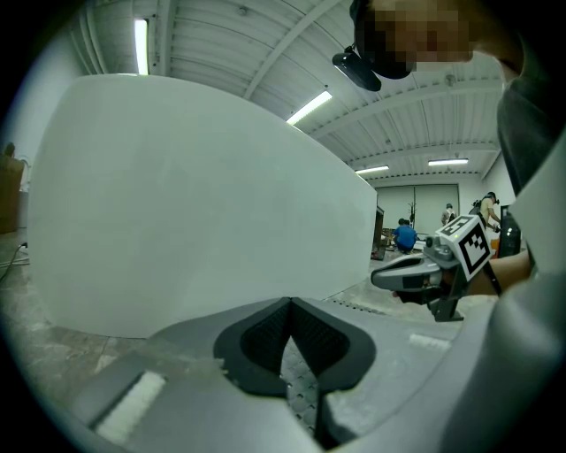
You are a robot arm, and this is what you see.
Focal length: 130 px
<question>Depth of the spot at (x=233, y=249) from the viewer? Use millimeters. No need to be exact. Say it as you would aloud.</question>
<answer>Two hundred sixty millimetres.</answer>
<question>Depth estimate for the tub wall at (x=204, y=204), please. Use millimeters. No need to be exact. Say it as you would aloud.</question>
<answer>Two hundred nineteen millimetres.</answer>
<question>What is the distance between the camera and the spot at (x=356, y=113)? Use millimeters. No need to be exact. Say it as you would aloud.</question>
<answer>Two thousand thirty-five millimetres.</answer>
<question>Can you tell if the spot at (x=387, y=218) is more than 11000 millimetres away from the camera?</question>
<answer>No.</answer>
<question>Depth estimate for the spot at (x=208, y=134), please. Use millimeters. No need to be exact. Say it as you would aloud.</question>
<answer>Two hundred two millimetres.</answer>
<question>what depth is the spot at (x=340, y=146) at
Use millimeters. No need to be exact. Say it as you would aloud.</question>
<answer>Three thousand four hundred five millimetres.</answer>
